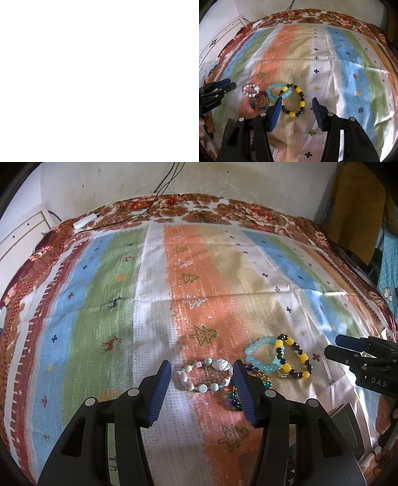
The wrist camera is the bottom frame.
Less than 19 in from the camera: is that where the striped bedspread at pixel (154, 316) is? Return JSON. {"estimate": true}
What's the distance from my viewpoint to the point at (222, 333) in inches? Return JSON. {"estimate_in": 9}
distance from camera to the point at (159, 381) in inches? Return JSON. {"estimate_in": 4}
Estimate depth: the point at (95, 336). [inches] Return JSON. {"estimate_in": 8}
